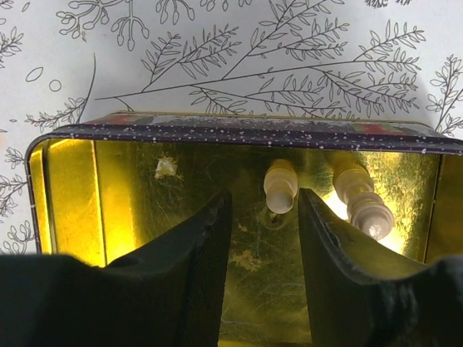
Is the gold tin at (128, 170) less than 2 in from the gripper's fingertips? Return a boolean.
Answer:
False
